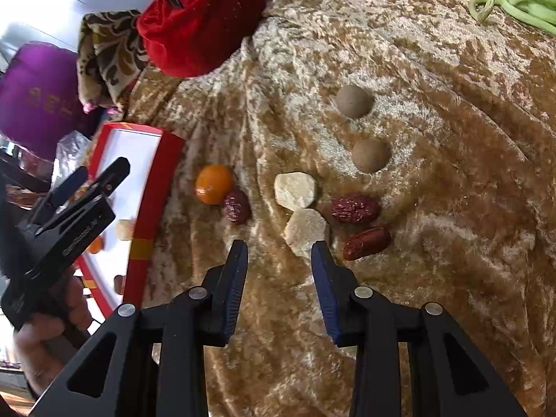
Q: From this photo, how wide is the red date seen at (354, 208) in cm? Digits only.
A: 1.8
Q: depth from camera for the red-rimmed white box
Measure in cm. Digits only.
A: 28.2
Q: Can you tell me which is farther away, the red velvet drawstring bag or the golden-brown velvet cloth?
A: red velvet drawstring bag
